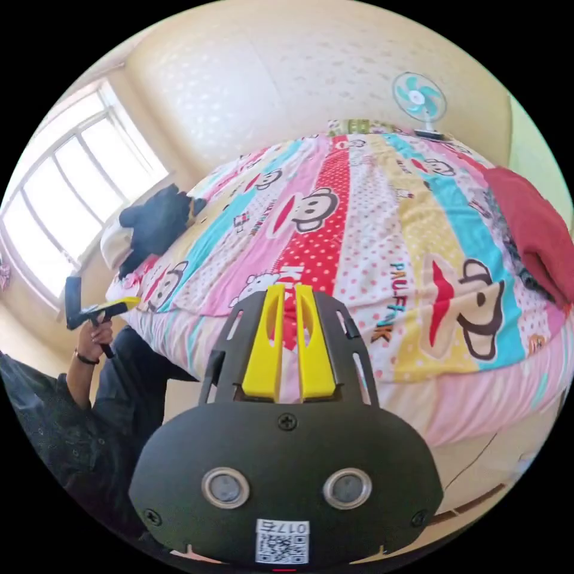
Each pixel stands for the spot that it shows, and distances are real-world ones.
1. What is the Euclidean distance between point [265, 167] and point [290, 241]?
Around 0.688 m.
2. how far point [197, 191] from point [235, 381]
Around 1.497 m.
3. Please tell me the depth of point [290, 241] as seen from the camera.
Around 0.324 m.
